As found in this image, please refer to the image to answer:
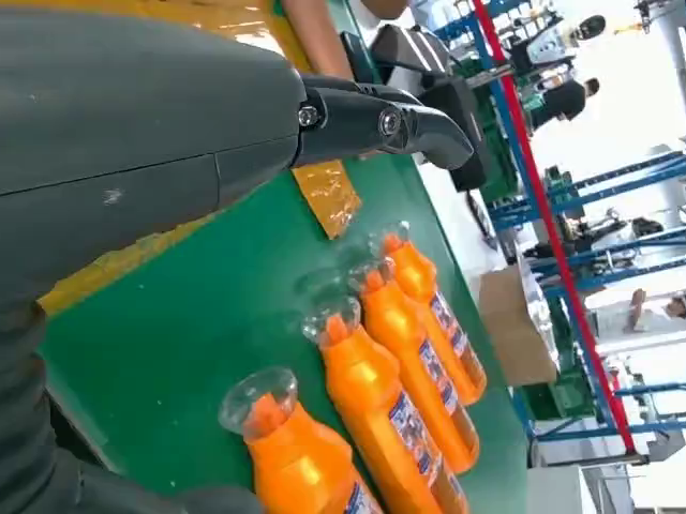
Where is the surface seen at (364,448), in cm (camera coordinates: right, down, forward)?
(2.1, 17.7, 42.4)

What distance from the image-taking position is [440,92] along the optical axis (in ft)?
3.056

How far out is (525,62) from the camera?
242.3 cm

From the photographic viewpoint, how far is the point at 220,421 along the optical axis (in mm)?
324

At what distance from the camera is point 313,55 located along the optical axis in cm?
63.2

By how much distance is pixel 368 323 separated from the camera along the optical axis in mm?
504

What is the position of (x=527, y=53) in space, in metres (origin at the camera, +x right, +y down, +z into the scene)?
(0.972, -1.072, 2.401)

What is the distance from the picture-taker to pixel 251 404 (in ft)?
1.046

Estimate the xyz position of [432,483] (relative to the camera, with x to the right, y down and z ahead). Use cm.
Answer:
(8.6, 21.7, 43.5)

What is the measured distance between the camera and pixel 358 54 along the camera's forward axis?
2.558 feet

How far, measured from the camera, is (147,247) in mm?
326

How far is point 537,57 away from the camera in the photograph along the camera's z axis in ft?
7.904
